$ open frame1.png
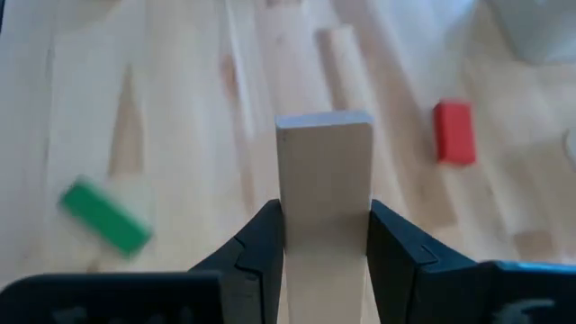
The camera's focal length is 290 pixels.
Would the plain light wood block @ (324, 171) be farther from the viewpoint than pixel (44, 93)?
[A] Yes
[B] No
[B] No
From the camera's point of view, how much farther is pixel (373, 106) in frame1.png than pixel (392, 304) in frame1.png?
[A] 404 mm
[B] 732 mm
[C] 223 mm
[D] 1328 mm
[C] 223 mm
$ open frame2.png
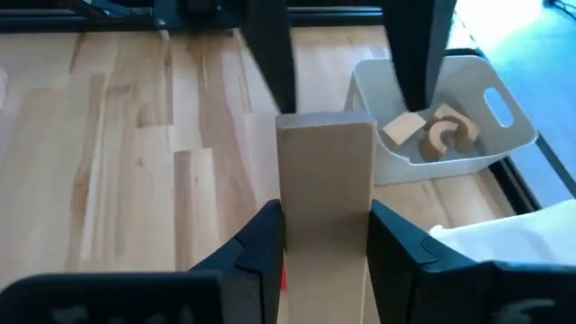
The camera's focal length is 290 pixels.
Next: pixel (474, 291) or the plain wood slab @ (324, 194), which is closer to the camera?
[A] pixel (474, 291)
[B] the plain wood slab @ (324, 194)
[A] pixel (474, 291)
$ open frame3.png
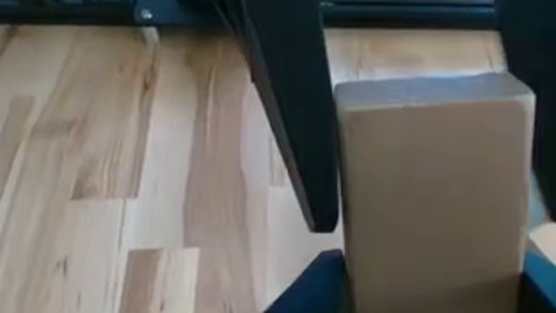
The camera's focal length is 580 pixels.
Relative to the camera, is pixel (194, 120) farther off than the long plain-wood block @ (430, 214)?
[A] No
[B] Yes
[B] Yes
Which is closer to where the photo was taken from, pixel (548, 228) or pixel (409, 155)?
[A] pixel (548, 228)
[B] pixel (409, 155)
[B] pixel (409, 155)
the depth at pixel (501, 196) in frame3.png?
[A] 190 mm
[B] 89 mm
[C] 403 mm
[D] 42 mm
[B] 89 mm
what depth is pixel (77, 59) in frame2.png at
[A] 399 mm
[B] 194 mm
[A] 399 mm
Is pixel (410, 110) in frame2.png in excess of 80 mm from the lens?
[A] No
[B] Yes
[B] Yes
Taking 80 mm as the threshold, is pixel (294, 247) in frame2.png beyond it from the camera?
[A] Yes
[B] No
[A] Yes
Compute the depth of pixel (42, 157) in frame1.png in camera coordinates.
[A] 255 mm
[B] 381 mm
[A] 255 mm
